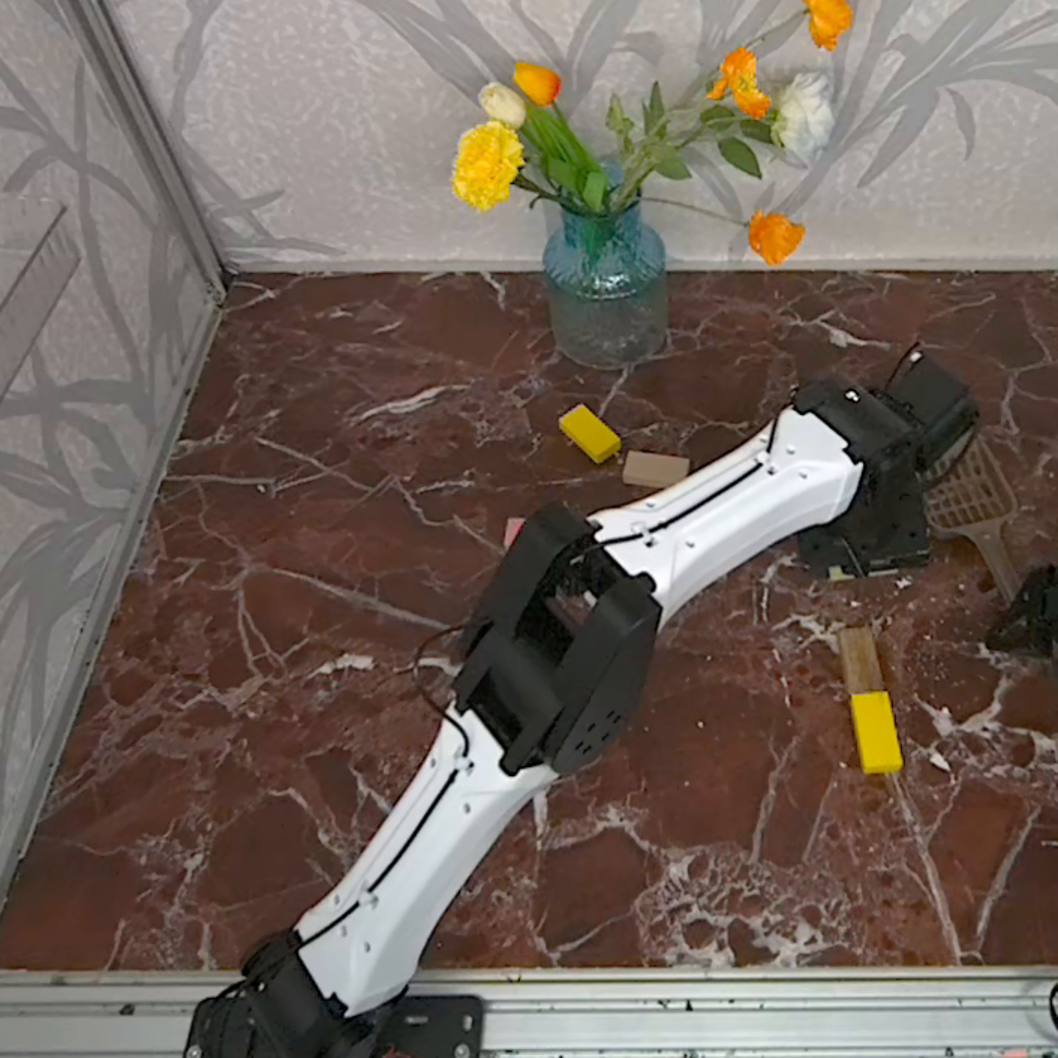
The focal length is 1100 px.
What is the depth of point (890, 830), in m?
0.85
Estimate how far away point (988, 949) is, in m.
0.80
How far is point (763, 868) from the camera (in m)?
0.83
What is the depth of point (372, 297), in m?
1.21
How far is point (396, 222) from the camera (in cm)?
122.6
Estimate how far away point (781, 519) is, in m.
0.66
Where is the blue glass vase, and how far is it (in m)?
(606, 276), 1.059 m
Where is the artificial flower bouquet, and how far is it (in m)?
(513, 149), 0.924 m
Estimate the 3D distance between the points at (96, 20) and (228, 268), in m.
0.33
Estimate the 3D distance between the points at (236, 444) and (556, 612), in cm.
59.7
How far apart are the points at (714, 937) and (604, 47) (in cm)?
77.7
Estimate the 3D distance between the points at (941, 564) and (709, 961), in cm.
38.8
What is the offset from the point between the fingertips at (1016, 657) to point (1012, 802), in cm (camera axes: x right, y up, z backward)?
-0.5, -11.4, 0.4
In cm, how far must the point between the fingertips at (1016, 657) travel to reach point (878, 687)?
11.6
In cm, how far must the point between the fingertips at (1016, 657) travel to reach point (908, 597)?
13.1
